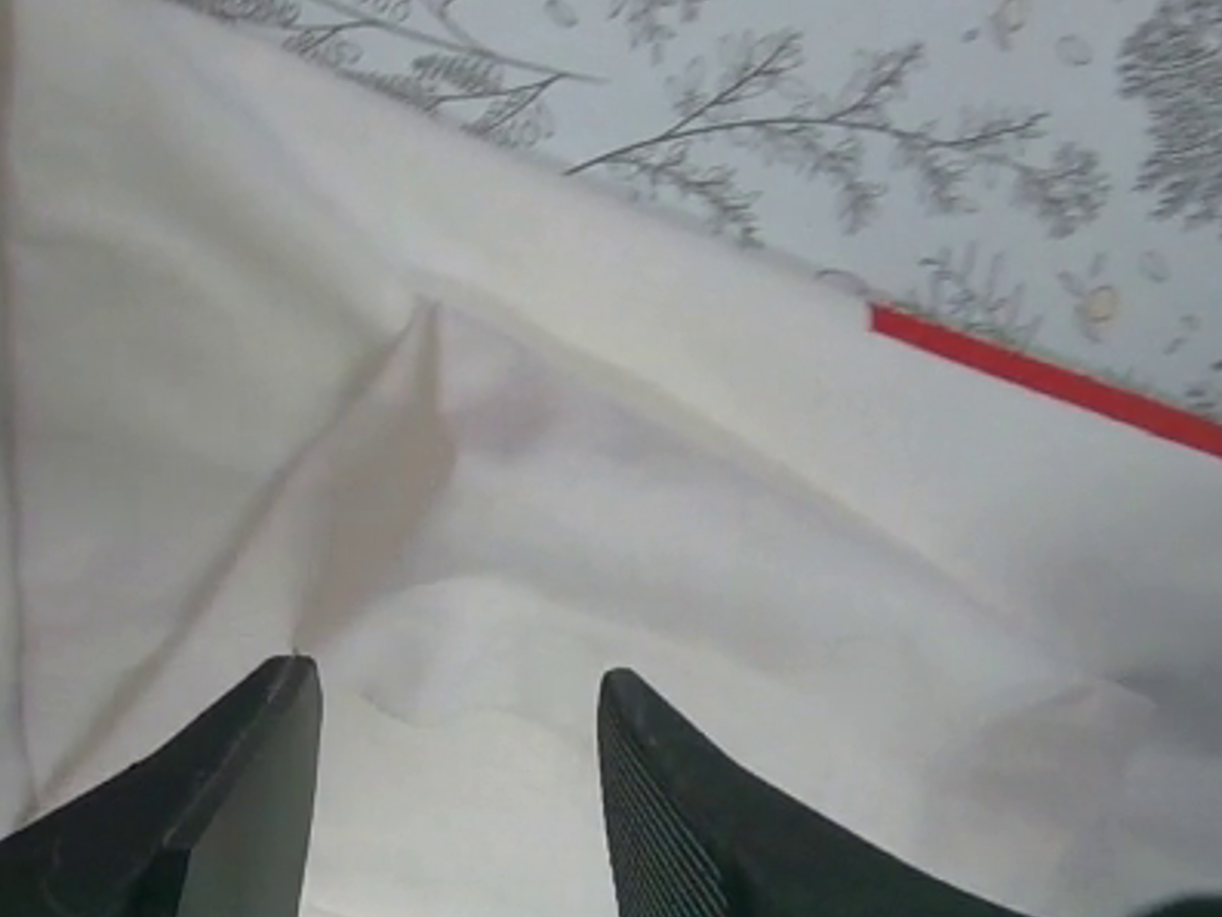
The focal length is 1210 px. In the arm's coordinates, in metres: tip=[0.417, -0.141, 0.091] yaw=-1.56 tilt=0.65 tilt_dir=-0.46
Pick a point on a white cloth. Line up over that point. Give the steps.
White cloth: at (186, 364)
Spot straight below the gripper: (317, 529)
Offset right in the picture ≈ -0.021 m
Offset up in the picture ≈ 0.031 m
Picture right, in the arm's axes = (cos(yaw), sin(yaw)) = (cos(-1.56), sin(-1.56)) = (0.011, -1.000)
Picture up, in the arm's axes = (-sin(yaw), cos(yaw)) = (1.000, 0.011)
Move = offset right × picture right + offset up × picture up = -0.021 × (0.011, -1.000) + 0.031 × (1.000, 0.011) = (0.031, 0.021) m
New position = tip + move = (0.417, -0.141) + (0.031, 0.021) = (0.448, -0.120) m
Length of the move = √(0.031² + 0.021²) = 0.037 m
Lined up before moving (within 0.02 m)? 0.037 ≥ 0.02, so no
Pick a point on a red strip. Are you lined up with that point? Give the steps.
Red strip: at (931, 336)
Spot straight below the gripper: (317, 529)
Offset right in the picture ≈ 0.124 m
Offset up in the picture ≈ 0.031 m
Picture right, in the arm's axes = (cos(yaw), sin(yaw)) = (cos(-1.56), sin(-1.56)) = (0.011, -1.000)
Picture up, in the arm's axes = (-sin(yaw), cos(yaw)) = (1.000, 0.011)
Move = offset right × picture right + offset up × picture up = 0.124 × (0.011, -1.000) + 0.031 × (1.000, 0.011) = (0.032, -0.124) m
New position = tip + move = (0.417, -0.141) + (0.032, -0.124) = (0.449, -0.265) m
Length of the move = √(0.032² + (-0.124)²) = 0.128 m
Lined up (within 0.02 m)? 0.128 ≥ 0.02, so no
